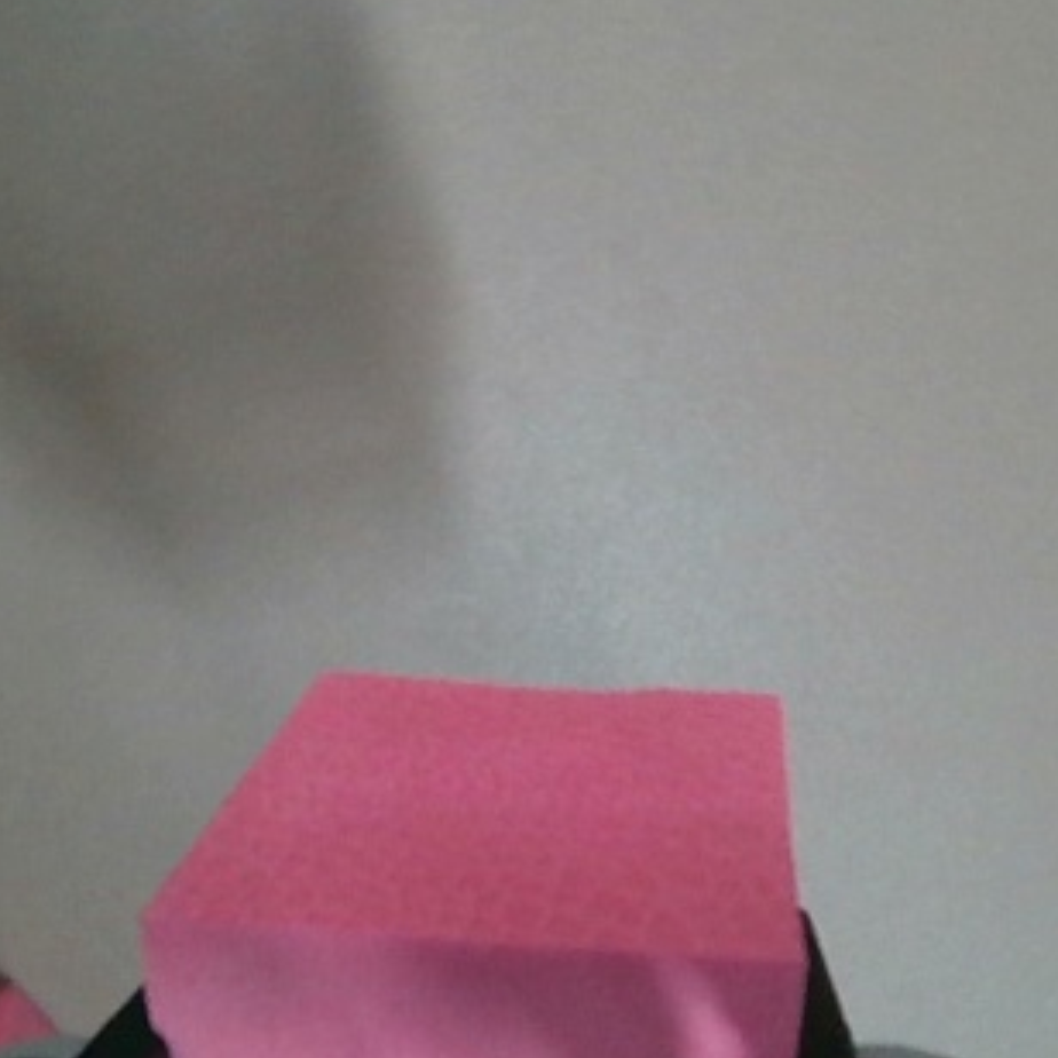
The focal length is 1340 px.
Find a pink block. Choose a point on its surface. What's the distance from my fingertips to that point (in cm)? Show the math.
Where the fingertips would meet: at (504, 1013), depth: about 16.4 cm
Pink block: at (475, 956), depth: about 11.9 cm
Ahead = object depth - fingertip depth = 11.9 - 16.4 = -4.5 cm
Right of the fingertips: about 0.0 cm
Down from the fingertips: about -2.2 cm
Distance = sqrt(ahead^2 + right^2 + down^2) = sqrt((-4.5)^2 + 0.0^2 + (-2.2)^2) = 5.0 cm
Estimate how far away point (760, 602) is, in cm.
29.8
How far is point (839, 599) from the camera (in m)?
0.302
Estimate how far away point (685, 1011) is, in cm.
11.8
